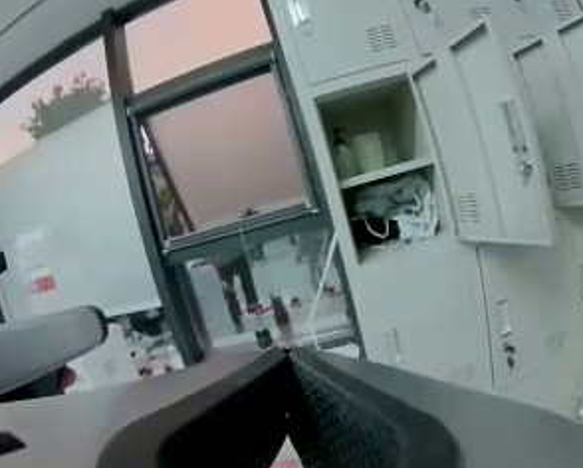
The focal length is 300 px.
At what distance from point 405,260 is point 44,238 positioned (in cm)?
125.0

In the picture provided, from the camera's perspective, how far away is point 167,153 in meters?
1.52

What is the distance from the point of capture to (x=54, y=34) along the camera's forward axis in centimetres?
133.1

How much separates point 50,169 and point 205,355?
1492 millimetres

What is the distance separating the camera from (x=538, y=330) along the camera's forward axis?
66.1cm

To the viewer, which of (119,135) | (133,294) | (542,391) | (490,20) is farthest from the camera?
(133,294)

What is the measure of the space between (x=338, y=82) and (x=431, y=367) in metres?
0.75

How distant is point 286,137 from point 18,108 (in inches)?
77.92

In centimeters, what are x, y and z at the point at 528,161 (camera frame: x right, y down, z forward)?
(40.7, -11.4, 42.6)

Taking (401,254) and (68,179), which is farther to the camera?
(68,179)

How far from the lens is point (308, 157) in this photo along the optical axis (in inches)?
52.92

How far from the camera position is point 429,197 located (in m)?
0.78

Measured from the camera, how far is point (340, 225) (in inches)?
27.21

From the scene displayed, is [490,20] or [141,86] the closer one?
[490,20]

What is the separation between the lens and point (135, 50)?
4.802 ft

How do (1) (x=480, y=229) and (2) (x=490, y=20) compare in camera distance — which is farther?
(1) (x=480, y=229)

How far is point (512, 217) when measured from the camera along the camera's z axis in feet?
1.63

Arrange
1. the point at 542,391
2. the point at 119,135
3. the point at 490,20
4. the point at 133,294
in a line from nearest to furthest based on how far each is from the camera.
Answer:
the point at 490,20
the point at 542,391
the point at 119,135
the point at 133,294

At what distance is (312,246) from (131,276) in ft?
3.31

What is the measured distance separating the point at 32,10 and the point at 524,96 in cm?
230.9

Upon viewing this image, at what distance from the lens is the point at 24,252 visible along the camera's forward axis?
3.018ft

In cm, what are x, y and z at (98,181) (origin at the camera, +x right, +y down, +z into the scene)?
(-110.3, -28.0, 151.2)

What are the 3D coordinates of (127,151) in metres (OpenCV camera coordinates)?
(-0.855, -0.416, 1.405)
